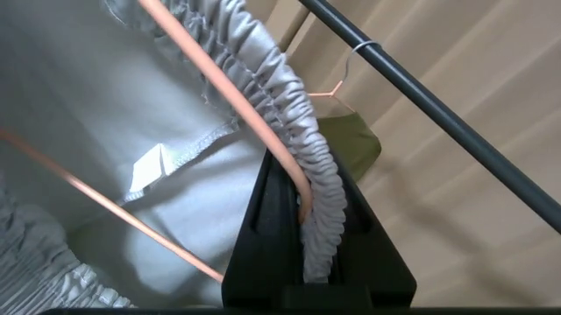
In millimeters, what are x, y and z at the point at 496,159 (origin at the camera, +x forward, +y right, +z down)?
(302, 234, 3)

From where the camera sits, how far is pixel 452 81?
528 mm

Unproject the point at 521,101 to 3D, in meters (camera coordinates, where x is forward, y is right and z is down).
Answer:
(0.486, 0.419, -0.096)

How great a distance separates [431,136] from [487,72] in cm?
15.8

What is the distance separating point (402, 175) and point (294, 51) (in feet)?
1.258

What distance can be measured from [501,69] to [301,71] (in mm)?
381

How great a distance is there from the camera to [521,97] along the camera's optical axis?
0.483 m

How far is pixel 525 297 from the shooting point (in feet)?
2.161

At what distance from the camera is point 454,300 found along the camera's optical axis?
748 mm

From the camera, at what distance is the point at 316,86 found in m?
0.695

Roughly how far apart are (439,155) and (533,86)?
0.649 feet

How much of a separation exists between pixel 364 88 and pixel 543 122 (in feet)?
1.027

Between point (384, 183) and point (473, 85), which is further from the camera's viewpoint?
point (384, 183)

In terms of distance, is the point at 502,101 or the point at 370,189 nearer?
the point at 502,101

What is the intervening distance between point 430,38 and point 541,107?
0.214 metres

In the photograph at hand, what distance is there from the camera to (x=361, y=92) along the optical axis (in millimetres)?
631

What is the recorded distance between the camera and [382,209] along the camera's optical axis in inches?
28.94

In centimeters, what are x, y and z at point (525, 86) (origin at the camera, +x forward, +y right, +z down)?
(47.4, 41.5, -11.9)

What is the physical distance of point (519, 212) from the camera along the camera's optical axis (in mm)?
576

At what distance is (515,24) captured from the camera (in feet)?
1.475

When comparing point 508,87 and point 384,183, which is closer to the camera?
point 508,87
